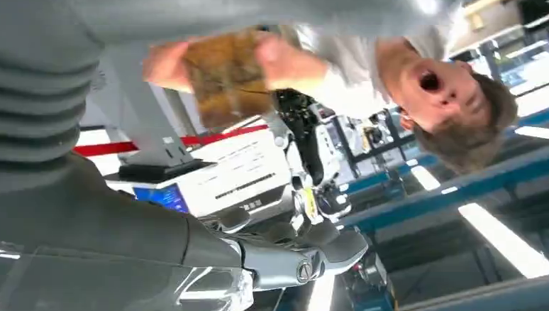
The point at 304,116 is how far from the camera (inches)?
78.7 in
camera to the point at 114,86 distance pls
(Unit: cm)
129.6 cm
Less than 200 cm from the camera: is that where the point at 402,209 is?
No
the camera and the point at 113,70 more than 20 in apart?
Yes
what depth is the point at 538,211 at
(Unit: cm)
277.6 cm
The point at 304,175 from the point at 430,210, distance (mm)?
2226 mm
